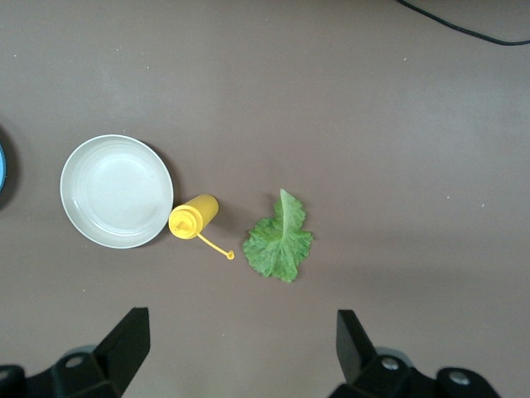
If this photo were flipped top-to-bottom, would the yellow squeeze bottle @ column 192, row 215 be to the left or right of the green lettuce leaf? Left.
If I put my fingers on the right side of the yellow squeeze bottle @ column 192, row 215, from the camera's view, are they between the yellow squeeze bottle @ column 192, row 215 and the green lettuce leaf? Yes.
